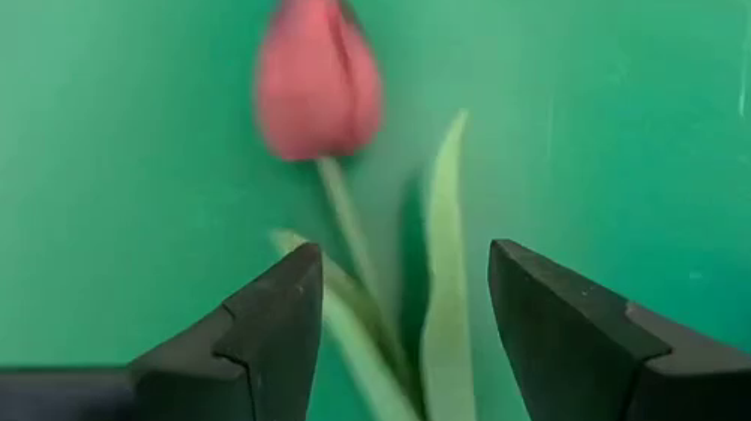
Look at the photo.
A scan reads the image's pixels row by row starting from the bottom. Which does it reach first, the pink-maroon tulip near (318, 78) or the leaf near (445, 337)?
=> The leaf.
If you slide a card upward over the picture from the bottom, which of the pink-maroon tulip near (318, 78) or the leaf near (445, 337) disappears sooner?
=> The leaf.
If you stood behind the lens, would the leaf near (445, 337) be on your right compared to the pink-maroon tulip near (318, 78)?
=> Yes.
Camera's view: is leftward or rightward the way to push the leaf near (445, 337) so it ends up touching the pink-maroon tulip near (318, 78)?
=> Leftward.
